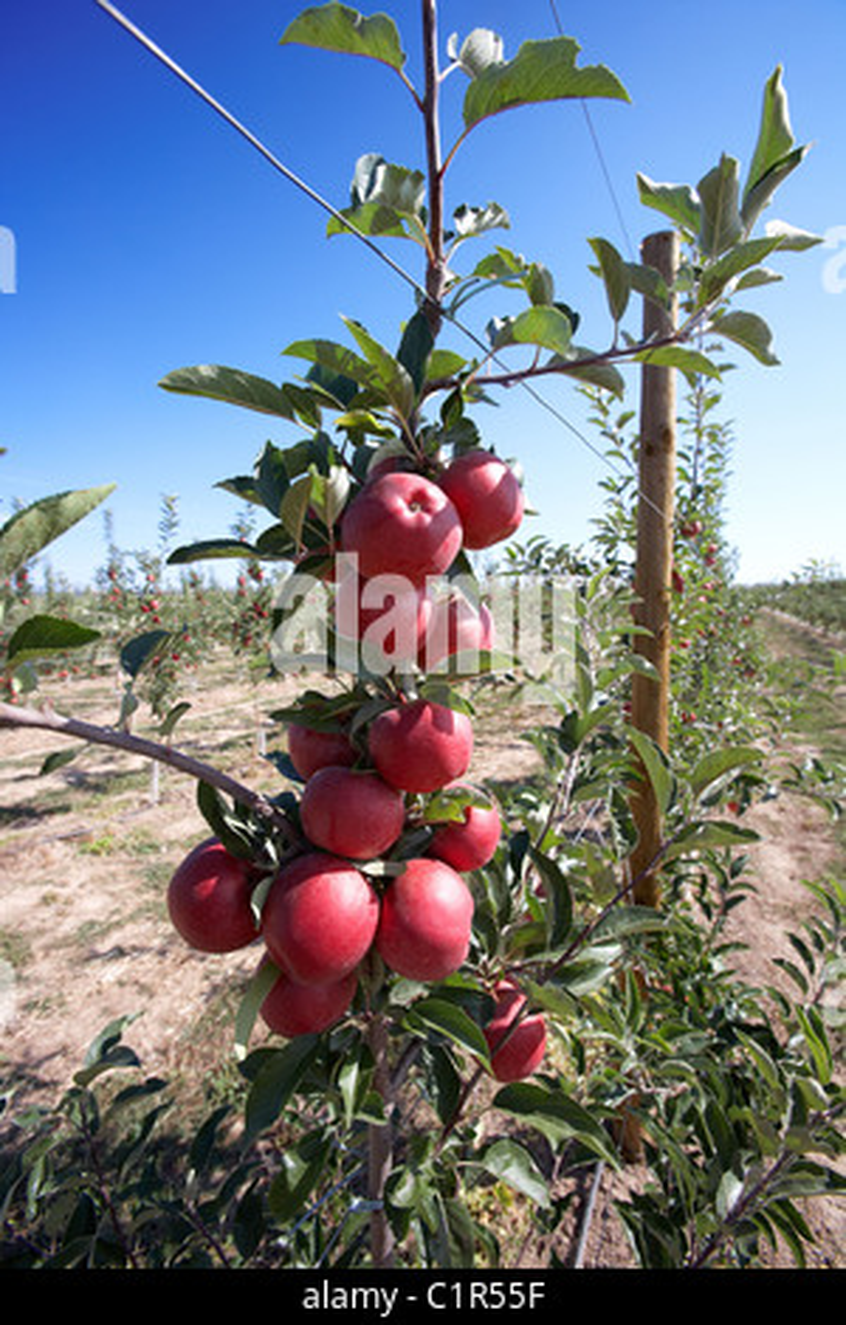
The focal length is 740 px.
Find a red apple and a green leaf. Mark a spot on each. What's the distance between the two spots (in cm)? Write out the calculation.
Red apple: pixel (320, 917), depth ≈ 43.7 cm
Green leaf: pixel (537, 80), depth ≈ 47.3 cm
Offset across the image ≈ 53.6 cm
Depth offset = 47.3 − 43.7 = 3.6 cm
Distance = √(offset across the image² + depth offset²) = √(53.6² + 3.6²) = 53.7 cm
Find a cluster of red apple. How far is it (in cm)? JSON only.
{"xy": [379, 796], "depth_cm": 47.2}
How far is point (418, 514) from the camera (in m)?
0.436
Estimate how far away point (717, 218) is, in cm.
49.2
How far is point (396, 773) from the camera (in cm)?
47.5
